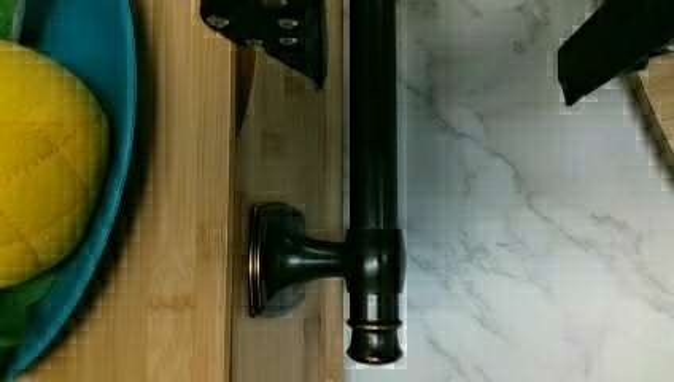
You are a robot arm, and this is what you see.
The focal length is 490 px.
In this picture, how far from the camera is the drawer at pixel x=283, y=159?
It's about 24.2cm away.
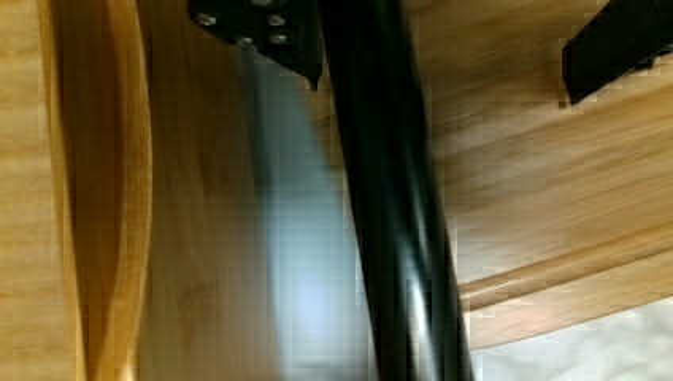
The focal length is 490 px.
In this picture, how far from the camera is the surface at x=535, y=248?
It's about 17.8cm away.
